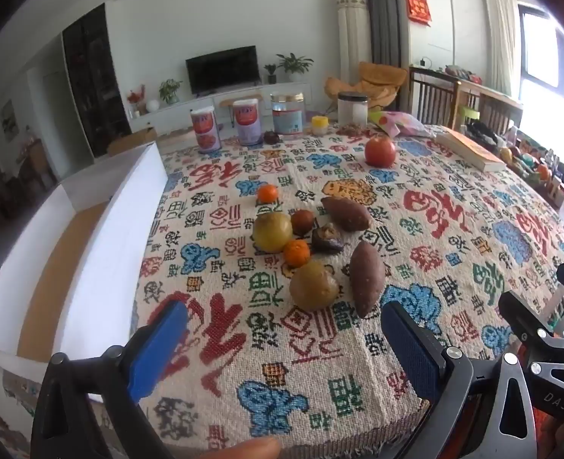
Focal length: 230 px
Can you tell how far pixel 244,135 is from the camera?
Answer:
57.0cm
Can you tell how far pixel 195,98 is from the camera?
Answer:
244.7cm
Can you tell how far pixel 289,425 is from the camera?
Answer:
14.7cm
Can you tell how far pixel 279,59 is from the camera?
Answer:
234.6cm
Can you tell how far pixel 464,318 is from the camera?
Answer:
19.2cm
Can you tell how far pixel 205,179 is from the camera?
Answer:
47.4cm
